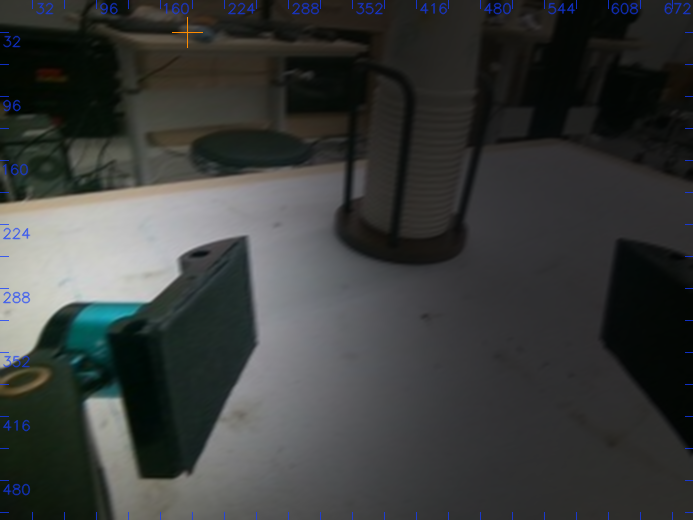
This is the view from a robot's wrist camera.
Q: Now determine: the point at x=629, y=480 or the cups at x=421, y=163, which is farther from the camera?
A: the cups at x=421, y=163
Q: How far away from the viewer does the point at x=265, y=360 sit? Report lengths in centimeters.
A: 24.8 cm
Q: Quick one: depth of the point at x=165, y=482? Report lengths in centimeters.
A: 18.6 cm
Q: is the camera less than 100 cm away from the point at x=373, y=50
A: no
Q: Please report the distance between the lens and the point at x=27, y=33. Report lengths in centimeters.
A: 219.1 cm
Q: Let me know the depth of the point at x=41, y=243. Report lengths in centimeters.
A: 33.5 cm
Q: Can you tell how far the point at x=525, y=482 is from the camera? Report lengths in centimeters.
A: 19.1 cm
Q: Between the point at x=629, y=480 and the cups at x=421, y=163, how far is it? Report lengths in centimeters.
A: 21.9 cm
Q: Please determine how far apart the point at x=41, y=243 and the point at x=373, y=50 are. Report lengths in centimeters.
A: 272.2 cm
